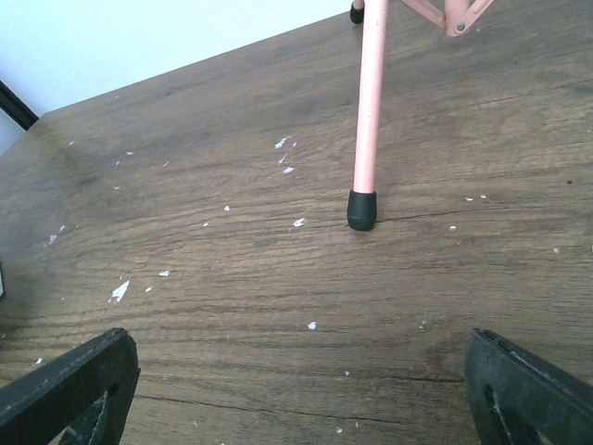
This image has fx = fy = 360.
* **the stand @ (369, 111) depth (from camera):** 21.5 centimeters
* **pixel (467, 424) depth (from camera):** 15.7 centimeters
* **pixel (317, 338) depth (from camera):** 20.9 centimeters
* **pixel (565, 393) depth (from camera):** 6.1 centimeters
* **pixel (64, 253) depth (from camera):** 36.9 centimeters
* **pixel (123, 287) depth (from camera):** 30.0 centimeters
